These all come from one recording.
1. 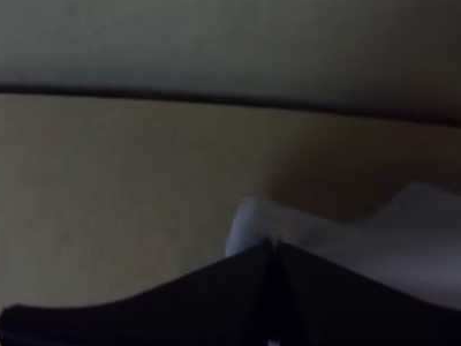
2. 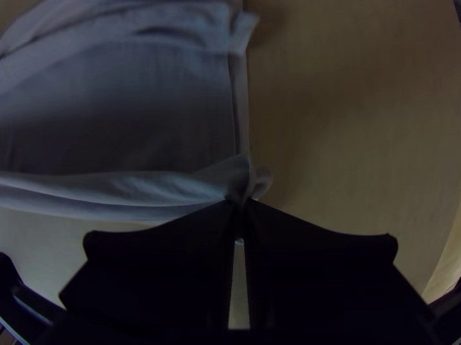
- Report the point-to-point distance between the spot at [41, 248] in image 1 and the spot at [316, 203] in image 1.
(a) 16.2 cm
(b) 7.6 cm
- a
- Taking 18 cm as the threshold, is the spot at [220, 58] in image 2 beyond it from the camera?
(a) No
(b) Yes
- a
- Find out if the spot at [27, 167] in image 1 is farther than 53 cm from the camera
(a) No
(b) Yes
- a
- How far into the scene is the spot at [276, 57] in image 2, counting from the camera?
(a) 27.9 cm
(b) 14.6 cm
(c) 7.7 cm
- b
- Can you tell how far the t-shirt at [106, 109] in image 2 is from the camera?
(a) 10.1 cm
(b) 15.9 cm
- b
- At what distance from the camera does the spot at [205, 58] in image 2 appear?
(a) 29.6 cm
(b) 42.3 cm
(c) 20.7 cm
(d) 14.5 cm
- d
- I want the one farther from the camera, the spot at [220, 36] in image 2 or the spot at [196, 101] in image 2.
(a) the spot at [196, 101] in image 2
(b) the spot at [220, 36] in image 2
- a
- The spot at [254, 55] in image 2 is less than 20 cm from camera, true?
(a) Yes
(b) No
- a
